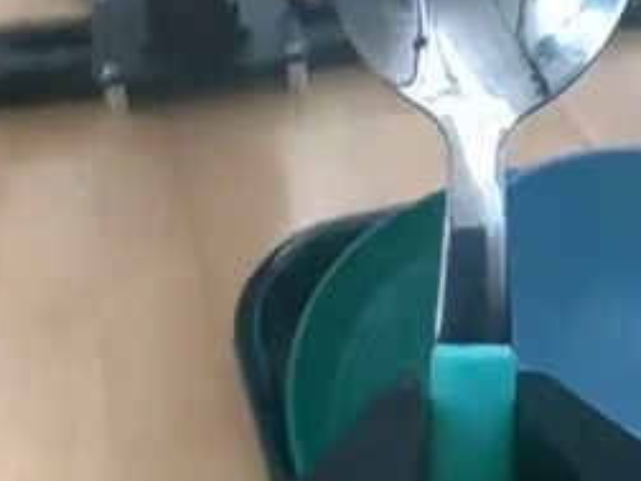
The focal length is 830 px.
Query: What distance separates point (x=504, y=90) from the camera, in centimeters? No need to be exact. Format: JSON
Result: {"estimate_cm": 12}
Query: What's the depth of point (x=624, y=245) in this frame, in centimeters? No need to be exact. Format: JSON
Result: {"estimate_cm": 31}
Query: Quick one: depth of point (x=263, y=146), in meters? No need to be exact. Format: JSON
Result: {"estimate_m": 0.47}
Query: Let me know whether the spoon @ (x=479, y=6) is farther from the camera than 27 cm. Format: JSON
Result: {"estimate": false}
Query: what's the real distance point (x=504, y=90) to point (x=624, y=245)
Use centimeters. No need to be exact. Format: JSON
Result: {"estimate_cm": 21}
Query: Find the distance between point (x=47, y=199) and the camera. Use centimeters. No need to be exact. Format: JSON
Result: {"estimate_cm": 43}
